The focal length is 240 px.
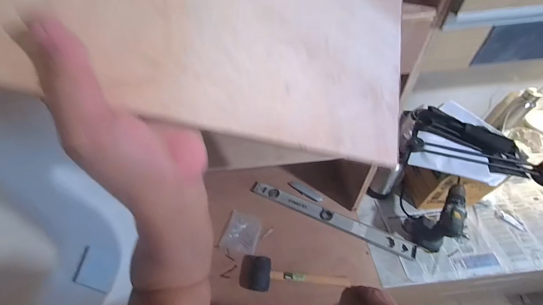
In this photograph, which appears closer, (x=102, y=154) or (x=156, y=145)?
(x=102, y=154)

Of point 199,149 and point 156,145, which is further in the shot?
point 199,149

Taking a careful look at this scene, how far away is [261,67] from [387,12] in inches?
9.24

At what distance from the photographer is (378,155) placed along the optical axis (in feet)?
1.065

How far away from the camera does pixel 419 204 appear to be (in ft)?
3.029

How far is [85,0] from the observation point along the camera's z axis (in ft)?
0.481

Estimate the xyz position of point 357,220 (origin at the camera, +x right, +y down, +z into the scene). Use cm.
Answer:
(32.6, 25.9, 91.3)

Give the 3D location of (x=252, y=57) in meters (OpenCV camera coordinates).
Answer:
(-0.018, -0.087, 0.219)

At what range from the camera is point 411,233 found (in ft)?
2.844

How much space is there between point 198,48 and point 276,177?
886mm

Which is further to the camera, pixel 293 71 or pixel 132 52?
pixel 293 71

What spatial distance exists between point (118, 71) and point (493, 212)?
1.217 metres

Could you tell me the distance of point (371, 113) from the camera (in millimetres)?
318

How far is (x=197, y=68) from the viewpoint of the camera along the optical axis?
0.632ft

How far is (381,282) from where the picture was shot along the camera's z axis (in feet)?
2.560

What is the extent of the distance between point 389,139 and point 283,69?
19.5 centimetres

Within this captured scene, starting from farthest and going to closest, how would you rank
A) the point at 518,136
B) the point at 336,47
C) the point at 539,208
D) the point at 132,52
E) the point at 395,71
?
the point at 518,136, the point at 539,208, the point at 395,71, the point at 336,47, the point at 132,52

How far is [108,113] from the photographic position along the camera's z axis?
0.145 metres

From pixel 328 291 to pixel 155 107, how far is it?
0.814m

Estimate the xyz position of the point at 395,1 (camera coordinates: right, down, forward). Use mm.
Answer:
(178, -219, 348)

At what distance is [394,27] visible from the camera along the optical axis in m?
0.345

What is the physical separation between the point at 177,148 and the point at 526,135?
1406 mm

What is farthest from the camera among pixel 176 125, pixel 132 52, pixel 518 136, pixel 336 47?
pixel 518 136
